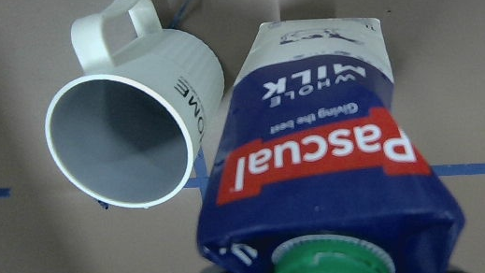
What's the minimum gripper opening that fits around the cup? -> 7.3 cm
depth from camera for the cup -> 30.0 cm
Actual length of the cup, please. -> 11.8 cm
